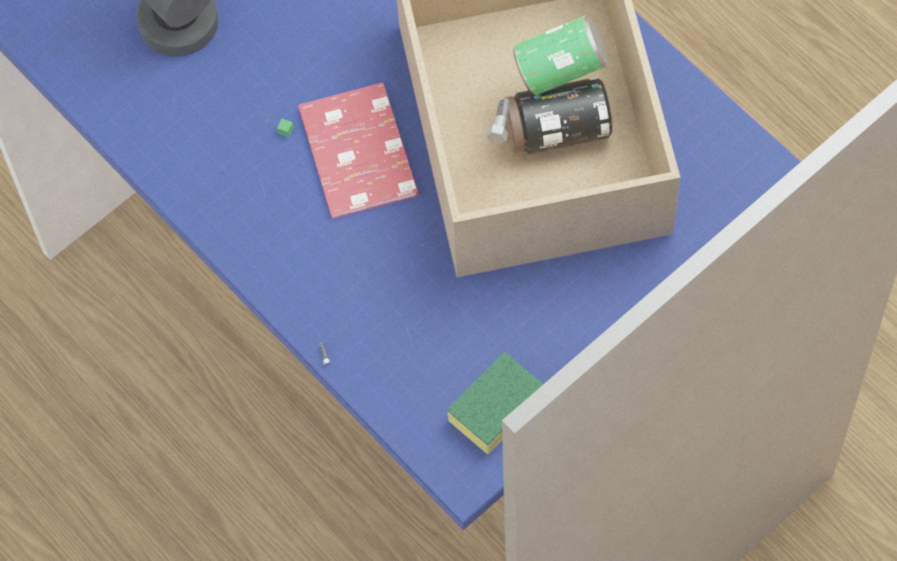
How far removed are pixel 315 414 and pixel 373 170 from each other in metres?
0.912

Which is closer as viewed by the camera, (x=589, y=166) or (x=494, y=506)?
(x=589, y=166)

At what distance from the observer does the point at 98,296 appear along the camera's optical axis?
174.48 inches

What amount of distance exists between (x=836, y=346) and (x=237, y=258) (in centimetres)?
84.6

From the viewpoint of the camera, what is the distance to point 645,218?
340.4 cm

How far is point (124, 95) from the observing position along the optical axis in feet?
11.747

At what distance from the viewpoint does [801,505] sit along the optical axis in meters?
4.237

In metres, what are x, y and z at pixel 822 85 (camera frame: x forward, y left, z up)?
(4.563, -0.667, 0.347)

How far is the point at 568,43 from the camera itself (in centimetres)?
340.3

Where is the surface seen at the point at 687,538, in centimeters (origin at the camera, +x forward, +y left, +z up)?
(378.3, -35.4, -38.1)

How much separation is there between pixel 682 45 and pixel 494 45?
1077 millimetres

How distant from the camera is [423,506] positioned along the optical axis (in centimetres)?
425.5

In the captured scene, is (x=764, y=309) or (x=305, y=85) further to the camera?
(x=305, y=85)

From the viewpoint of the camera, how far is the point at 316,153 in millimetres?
3521

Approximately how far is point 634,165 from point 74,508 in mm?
1283

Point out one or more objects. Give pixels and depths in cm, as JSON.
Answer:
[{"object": "jar", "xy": [559, 117], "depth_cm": 345.2}, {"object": "book", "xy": [357, 151], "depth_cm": 352.1}]

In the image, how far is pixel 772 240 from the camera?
2.950 meters
